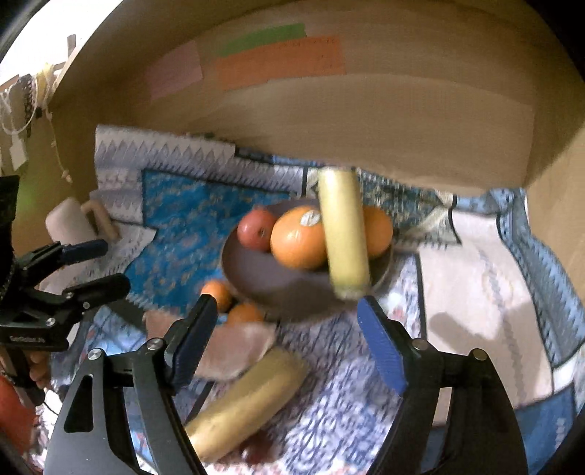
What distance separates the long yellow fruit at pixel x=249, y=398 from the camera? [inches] It's about 4.6 in away.
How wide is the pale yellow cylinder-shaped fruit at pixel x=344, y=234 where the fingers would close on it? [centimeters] Somewhere near 3.7 cm.
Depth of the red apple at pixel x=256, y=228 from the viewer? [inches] I'd say 9.8 in.
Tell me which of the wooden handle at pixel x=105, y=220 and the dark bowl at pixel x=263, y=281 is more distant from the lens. The wooden handle is further.
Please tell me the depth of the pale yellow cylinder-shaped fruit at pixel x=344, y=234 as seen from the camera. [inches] About 7.3 in from the camera.
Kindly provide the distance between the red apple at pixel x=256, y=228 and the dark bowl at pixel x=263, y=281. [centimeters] They're about 5.9 cm apart.
